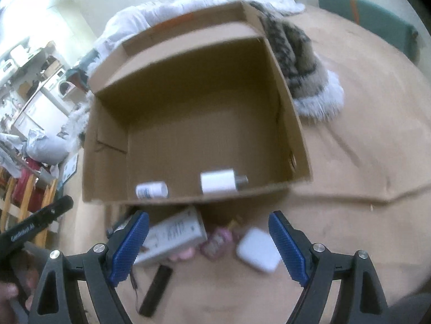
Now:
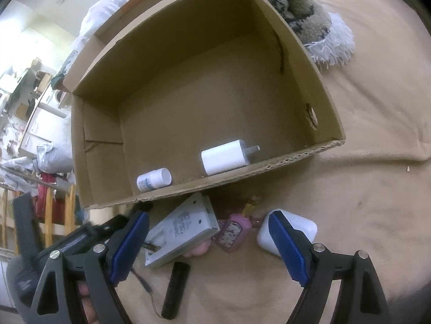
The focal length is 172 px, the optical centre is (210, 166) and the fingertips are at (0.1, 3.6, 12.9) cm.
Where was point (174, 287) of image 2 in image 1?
[156, 287]
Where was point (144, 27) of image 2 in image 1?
[175, 59]
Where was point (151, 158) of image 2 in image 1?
[152, 171]
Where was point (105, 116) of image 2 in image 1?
[117, 124]
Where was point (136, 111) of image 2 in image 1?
[146, 127]
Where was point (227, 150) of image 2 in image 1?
[222, 176]
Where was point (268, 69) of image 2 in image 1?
[267, 117]
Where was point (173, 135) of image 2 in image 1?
[176, 155]
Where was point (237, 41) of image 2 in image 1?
[247, 88]
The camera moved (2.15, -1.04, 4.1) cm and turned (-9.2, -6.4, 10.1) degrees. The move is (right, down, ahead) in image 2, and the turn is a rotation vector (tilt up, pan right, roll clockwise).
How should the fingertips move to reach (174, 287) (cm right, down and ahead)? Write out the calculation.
Match in image 1: (156, 287)
Lens distortion: too large to triangulate
Estimated depth ≈ 17.2 cm
Right of the camera ≈ -4.4 cm
Down from the camera ≈ 14.9 cm
From the fingertips = (right, down, depth) - fingertips = (-4.4, 14.9, 17.2) - (0.1, 3.6, 12.9) = (-4.5, 11.3, 4.3) cm
Between the fingers? no
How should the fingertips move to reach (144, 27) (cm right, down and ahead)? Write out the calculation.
Match in image 1: (175, 59)
Lens distortion: too large to triangulate
Estimated depth ≈ 13.6 cm
Right of the camera ≈ -7.4 cm
Down from the camera ≈ -15.7 cm
From the fingertips = (right, down, depth) - fingertips = (-7.4, -15.7, 13.6) - (0.1, 3.6, 12.9) = (-7.5, -19.3, 0.7) cm
Between the fingers? no
